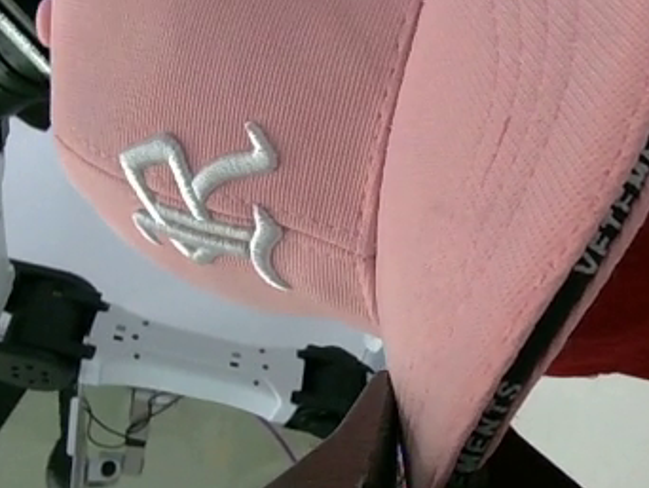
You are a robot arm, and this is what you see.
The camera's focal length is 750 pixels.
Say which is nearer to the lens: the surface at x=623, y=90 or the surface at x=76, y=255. The surface at x=623, y=90
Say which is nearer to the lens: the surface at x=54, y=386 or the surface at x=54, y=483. The surface at x=54, y=386
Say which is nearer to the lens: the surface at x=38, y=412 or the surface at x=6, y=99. The surface at x=6, y=99
